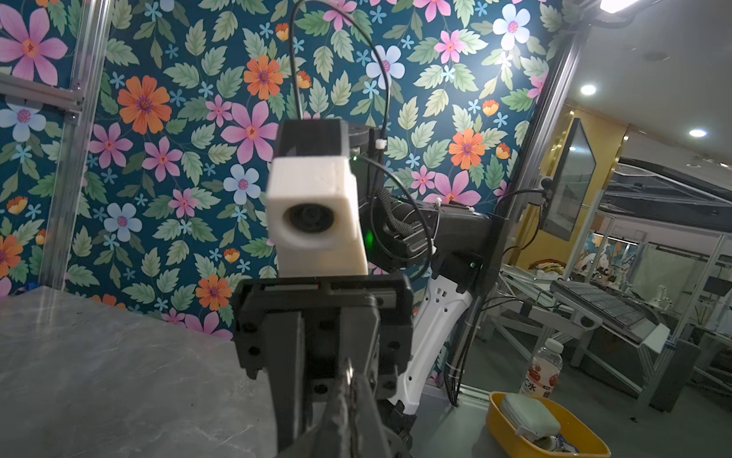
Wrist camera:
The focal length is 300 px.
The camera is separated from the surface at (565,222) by 72.7 centimetres.
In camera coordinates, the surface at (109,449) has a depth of 39.9 centimetres.
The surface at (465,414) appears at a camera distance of 74.0 centimetres.
